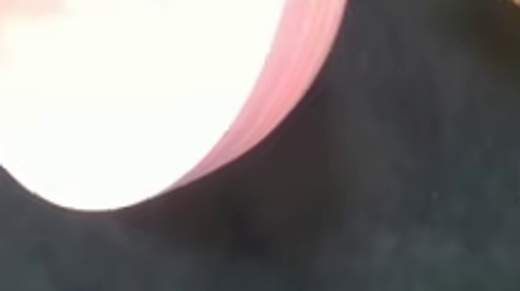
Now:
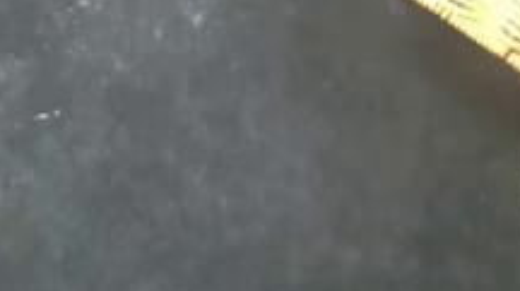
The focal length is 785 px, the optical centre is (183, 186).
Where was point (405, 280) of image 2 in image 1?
[445, 266]
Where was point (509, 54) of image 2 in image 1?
out of view
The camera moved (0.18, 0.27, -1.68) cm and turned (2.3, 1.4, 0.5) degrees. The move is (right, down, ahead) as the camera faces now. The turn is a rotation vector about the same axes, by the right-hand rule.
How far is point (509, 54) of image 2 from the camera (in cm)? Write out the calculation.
Match in image 1: out of view, so can't triangulate
Depth by eye ≈ 30.0 cm
